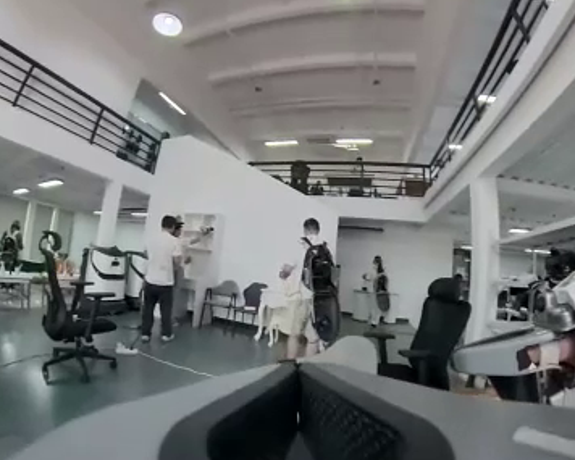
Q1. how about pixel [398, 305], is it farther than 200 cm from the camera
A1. Yes.

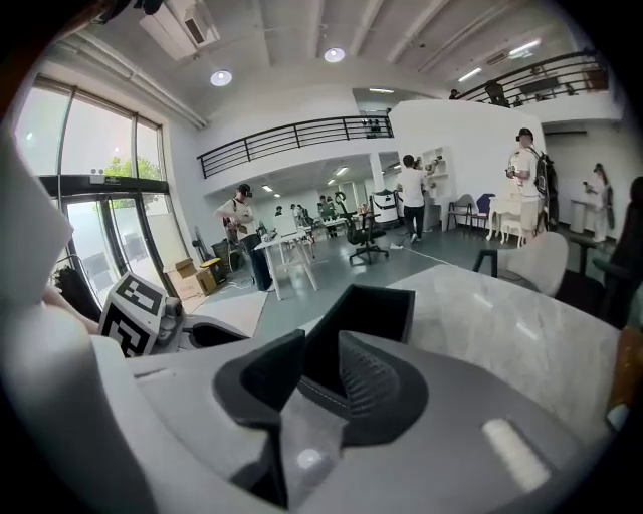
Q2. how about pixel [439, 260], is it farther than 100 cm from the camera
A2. Yes.

